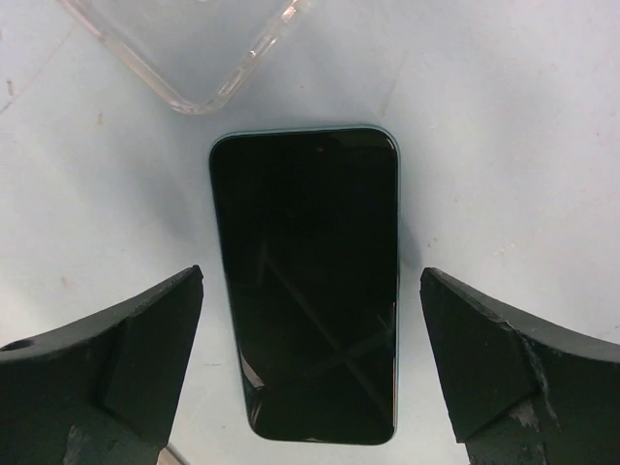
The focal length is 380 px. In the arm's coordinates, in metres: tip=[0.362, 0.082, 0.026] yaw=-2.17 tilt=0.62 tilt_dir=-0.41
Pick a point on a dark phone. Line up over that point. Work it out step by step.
Dark phone: pixel (306, 201)
Going straight down, the gripper lands at: (313, 271)
Offset right in the picture ~ -0.003 m
Offset up in the picture ~ 0.029 m
Picture right, in the arm's axes = (cos(yaw), sin(yaw)) = (cos(-2.17), sin(-2.17)) = (-0.564, -0.826)
Picture up, in the arm's axes = (-sin(yaw), cos(yaw)) = (0.826, -0.564)
Move = offset right * picture right + offset up * picture up = -0.003 * (-0.564, -0.826) + 0.029 * (0.826, -0.564) = (0.026, -0.014) m
Target = tip + move = (0.362, 0.082) + (0.026, -0.014) = (0.388, 0.068) m
Length of the move = sqrt(0.026**2 + (-0.014)**2) = 0.030 m
Already lined up (within 0.02 m)? 0.030 >= 0.02, so no
